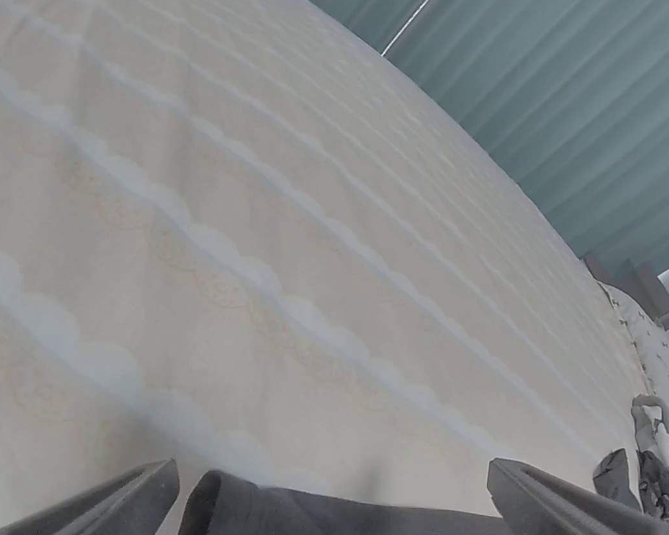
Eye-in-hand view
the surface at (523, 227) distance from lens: 668 mm
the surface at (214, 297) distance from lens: 141 mm
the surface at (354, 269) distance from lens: 213 mm
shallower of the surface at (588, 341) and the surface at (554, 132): The surface at (588, 341)
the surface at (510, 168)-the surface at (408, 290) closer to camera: The surface at (408, 290)
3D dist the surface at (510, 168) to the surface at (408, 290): 1327 mm
